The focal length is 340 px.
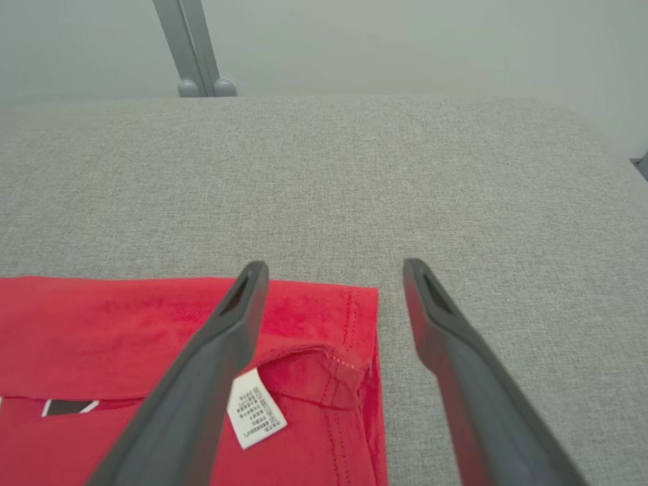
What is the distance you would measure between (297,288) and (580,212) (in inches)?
9.41

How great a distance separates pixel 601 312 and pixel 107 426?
0.304 metres

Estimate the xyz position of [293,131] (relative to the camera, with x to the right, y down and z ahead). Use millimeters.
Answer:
(-28, -107, 326)

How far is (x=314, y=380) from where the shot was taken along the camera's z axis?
178 mm

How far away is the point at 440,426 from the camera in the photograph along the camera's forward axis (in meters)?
0.179

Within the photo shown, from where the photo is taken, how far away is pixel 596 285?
23.2 cm

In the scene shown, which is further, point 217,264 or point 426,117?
point 426,117

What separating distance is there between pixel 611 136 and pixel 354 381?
2.818 feet

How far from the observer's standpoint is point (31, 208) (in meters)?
0.257

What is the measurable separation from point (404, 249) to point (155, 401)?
0.202 m

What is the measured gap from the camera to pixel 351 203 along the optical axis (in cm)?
26.6

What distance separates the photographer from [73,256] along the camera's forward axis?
0.757 feet

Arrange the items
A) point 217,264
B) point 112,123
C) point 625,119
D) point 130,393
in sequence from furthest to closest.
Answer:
point 625,119 > point 112,123 > point 217,264 > point 130,393

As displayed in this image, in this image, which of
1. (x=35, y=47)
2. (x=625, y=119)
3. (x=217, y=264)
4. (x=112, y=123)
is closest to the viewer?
(x=217, y=264)

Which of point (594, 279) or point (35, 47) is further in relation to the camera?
point (35, 47)

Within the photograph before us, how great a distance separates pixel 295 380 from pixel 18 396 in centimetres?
15.0

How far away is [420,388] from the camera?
18.9cm

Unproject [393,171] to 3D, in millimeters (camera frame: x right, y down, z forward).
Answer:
(60, -62, 291)

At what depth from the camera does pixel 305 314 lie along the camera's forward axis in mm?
199

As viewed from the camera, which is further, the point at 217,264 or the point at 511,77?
the point at 511,77

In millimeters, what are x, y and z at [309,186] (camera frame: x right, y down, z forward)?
(-11, -46, 276)

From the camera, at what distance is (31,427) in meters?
0.170

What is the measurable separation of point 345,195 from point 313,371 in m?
0.141
